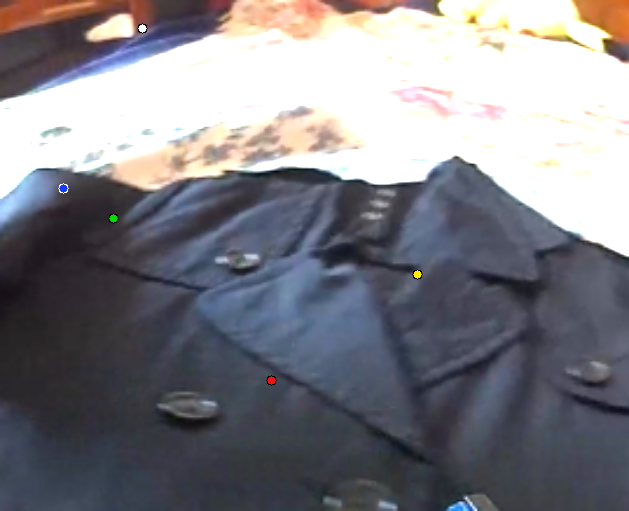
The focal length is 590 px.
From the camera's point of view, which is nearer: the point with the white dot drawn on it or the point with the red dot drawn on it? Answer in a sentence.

It's the point with the red dot drawn on it.

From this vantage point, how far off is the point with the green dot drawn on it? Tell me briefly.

0.392 meters.

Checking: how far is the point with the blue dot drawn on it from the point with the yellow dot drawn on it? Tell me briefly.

0.240 meters or so.

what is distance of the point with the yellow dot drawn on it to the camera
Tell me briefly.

Looks like 0.359 meters.

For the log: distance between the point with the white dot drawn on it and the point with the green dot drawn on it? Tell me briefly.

Roughly 1.012 meters in a straight line.

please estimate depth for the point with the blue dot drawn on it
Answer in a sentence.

It's about 0.371 meters away.

